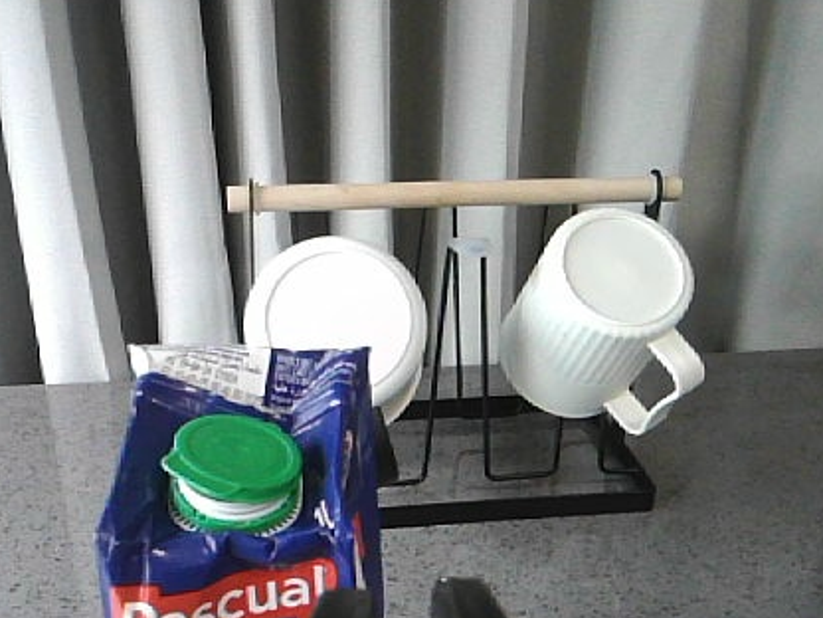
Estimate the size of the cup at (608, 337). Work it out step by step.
Real span ≈ 11.6 cm
Endpoints: (564, 417), (668, 234)
Apparent span = √((668 - 564)² + (417 - 234)²) = 210 px
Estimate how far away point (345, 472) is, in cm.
23.3
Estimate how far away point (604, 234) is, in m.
0.493
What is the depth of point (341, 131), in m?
0.652
